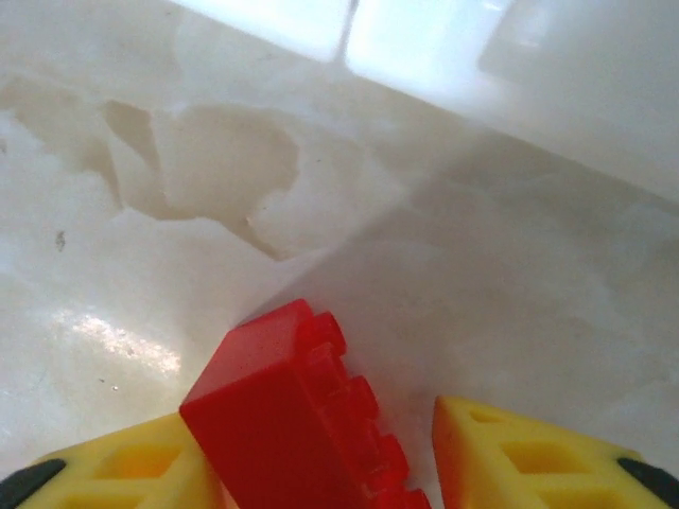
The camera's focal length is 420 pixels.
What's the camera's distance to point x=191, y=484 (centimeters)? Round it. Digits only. 6
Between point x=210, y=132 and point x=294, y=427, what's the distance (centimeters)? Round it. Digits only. 6
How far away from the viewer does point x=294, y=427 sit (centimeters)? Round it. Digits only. 6
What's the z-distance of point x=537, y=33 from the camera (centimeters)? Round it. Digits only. 8
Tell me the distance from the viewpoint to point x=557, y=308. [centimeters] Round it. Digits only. 9
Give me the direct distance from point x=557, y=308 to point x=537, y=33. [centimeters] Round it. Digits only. 6
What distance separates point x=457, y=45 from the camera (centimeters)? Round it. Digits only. 8
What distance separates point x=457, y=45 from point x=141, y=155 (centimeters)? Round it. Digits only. 7
